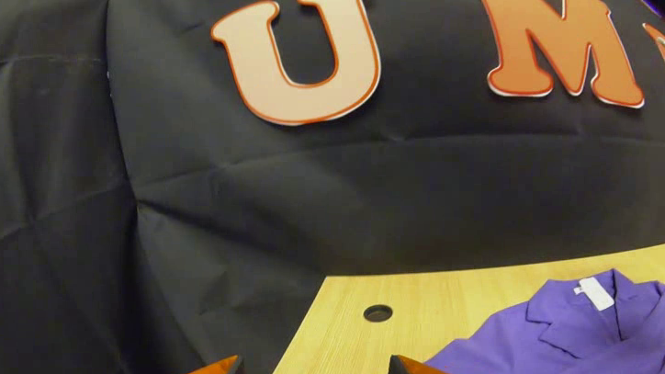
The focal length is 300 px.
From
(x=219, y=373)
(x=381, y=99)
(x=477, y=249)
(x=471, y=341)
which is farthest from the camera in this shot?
(x=477, y=249)

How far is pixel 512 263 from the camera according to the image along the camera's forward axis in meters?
0.57

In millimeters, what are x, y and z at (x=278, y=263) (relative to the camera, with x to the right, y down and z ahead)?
(-129, 207, 675)

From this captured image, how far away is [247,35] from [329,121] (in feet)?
0.86

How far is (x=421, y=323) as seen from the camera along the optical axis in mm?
458

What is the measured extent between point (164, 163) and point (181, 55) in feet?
0.93

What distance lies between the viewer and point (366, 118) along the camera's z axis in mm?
510

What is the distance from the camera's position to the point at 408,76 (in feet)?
1.52

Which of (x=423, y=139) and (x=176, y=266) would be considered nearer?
(x=423, y=139)

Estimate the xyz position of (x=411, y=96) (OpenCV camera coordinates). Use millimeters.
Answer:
(137, -180, 476)

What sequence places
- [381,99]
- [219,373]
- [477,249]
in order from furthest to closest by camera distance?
[477,249] → [381,99] → [219,373]

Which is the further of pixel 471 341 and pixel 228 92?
pixel 228 92

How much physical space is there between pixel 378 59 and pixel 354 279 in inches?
21.01

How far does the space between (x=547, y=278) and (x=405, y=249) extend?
0.35 m

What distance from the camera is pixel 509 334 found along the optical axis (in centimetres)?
36.4

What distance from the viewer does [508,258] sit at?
56.7 centimetres

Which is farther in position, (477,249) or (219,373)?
(477,249)

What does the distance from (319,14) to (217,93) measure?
26.9 cm

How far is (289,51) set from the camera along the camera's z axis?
1.629 feet

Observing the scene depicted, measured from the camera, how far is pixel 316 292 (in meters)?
0.69

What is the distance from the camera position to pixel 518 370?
281 mm

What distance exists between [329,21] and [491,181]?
1.441 ft

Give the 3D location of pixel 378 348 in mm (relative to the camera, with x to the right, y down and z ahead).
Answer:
(82, 295, 408)
